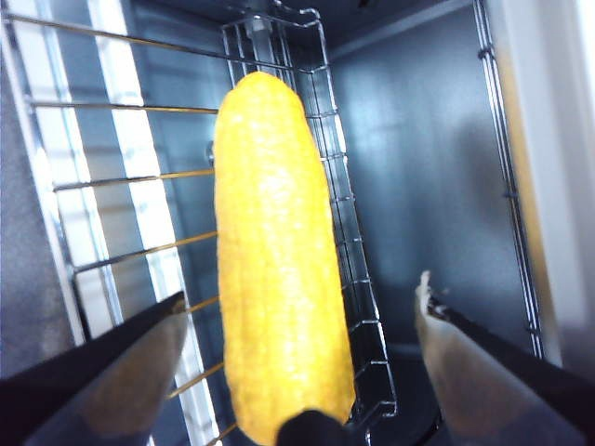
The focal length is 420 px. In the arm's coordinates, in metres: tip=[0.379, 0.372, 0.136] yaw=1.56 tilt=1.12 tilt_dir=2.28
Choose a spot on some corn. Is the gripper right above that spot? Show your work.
Corn: pixel (279, 280)
Spot straight below the gripper: (304, 302)
Gap right in the picture ~ -0.018 m
Gap up in the picture ~ 0.005 m
Picture right, in the arm's axes = (cos(yaw), sin(yaw)) = (cos(1.56), sin(1.56)) = (0.011, 1.000)
Picture up, in the arm's axes = (-sin(yaw), cos(yaw)) = (-1.000, 0.011)
Move = gap right * picture right + gap up * picture up = -0.018 * (0.011, 1.000) + 0.005 * (-1.000, 0.011) = (-0.005, -0.018) m
Goal = tip + move = (0.379, 0.372) + (-0.005, -0.018) = (0.374, 0.354) m
Distance to move = sqrt((-0.005)**2 + (-0.018)**2) = 0.019 m
Lined up (within 0.02 m)? 0.019 < 0.02, so yes
